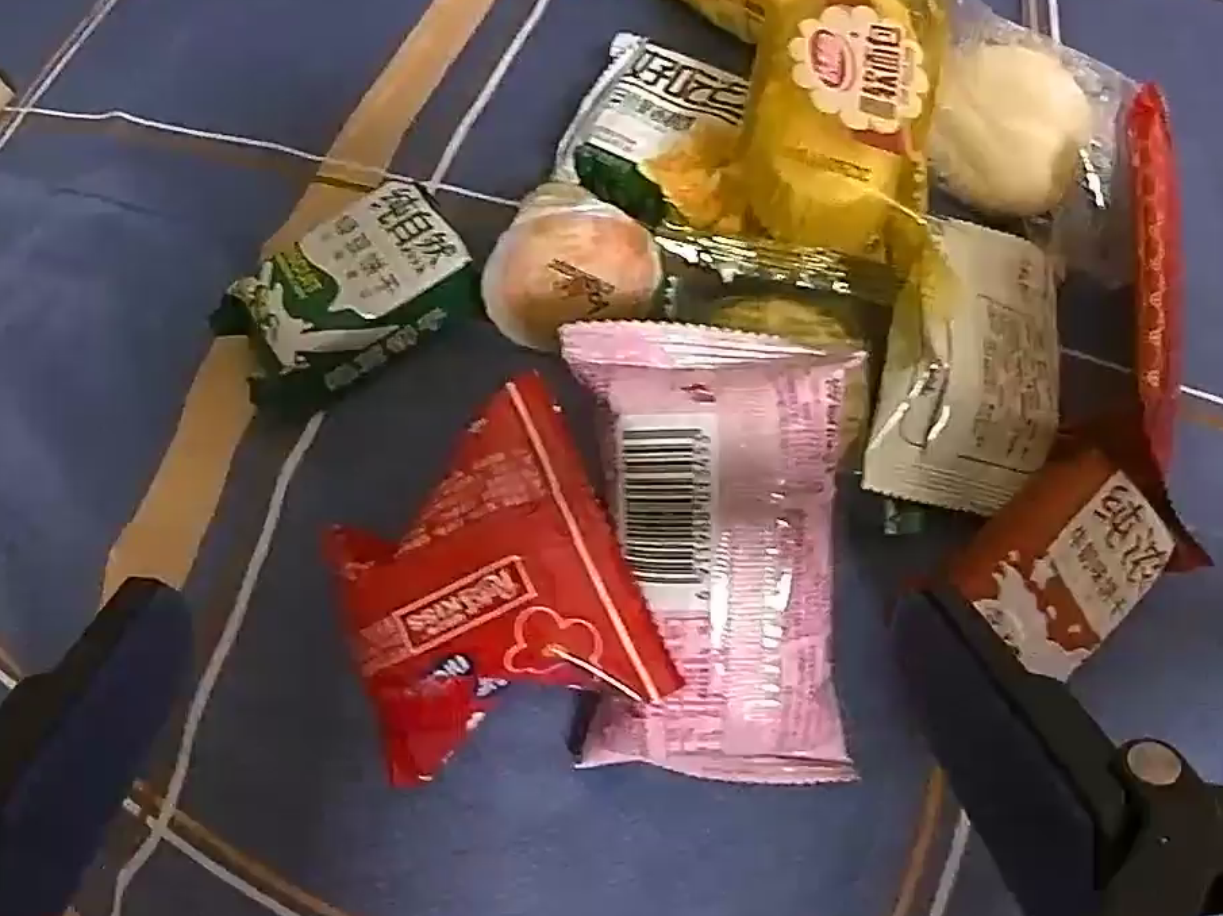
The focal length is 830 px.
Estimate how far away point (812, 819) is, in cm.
16.6
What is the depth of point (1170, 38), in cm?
25.4
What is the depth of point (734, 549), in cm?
15.7
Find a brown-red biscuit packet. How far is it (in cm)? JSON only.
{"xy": [1089, 532], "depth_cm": 15.7}
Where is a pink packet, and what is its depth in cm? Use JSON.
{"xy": [722, 430], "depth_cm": 16.1}
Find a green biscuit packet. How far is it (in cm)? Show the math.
Position in the image: (376, 277)
Endpoints: (255, 355), (454, 231)
Size in pixels = sqrt((454 - 255)**2 + (355 - 231)**2) = 234 px
Real size ~ 6.6 cm
Depth = focal length * real size / size in pixels = 830 * 6.6 / 234 = 23.4 cm
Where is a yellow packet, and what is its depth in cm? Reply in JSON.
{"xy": [849, 64], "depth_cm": 18.3}
